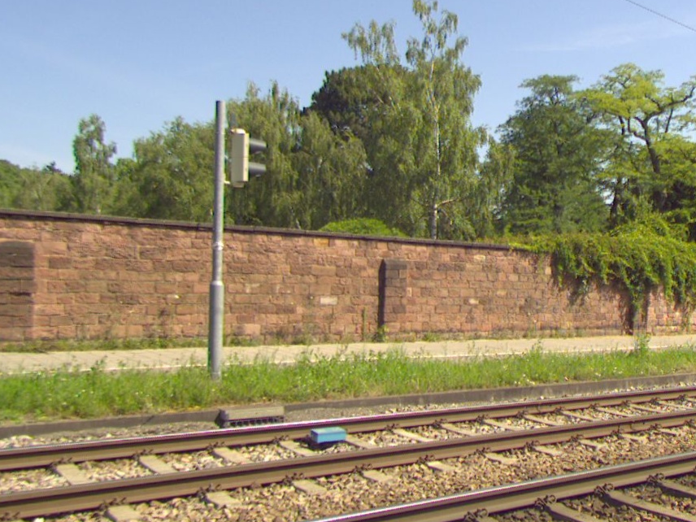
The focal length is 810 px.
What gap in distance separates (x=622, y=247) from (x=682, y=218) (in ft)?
18.9

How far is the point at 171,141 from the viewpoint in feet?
204

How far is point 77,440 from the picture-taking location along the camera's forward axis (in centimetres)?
766

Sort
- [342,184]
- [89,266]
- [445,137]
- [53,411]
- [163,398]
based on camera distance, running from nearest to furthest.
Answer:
[53,411] < [163,398] < [89,266] < [445,137] < [342,184]

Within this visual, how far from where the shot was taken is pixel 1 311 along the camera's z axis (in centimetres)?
1304

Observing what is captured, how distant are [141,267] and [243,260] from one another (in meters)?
1.80

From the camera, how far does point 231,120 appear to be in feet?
152

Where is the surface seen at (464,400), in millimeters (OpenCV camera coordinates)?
(1483, 1704, 10122)

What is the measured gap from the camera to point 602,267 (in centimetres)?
1967

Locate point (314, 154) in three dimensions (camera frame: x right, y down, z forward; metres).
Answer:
(-1.77, -5.81, 47.41)

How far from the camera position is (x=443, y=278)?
17368 mm

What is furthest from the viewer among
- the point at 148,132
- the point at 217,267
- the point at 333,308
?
the point at 148,132

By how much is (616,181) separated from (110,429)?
1755 inches

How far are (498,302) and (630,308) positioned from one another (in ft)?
14.9

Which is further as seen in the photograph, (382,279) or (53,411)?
(382,279)

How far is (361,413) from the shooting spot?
9164 millimetres

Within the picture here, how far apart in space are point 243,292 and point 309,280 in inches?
52.1

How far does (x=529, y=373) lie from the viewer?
11.1 m

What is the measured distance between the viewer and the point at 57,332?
44.3ft

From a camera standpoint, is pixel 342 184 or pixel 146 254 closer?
pixel 146 254

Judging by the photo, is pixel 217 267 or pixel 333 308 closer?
pixel 217 267

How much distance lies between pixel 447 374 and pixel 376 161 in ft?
83.0

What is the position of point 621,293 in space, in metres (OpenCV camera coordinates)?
(7.11, 0.80, 20.22)
